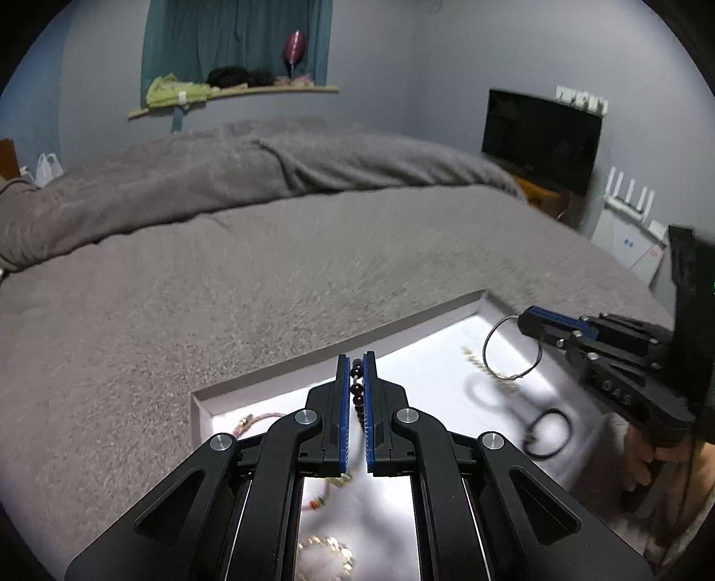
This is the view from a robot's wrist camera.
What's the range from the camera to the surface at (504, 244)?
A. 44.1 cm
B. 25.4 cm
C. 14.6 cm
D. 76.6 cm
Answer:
A.
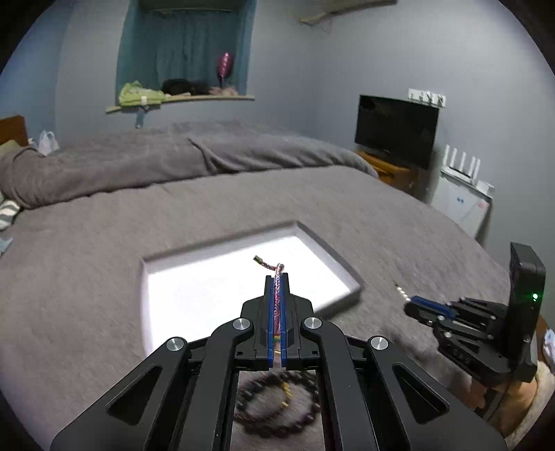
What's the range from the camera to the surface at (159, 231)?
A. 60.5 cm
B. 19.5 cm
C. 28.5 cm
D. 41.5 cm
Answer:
D.
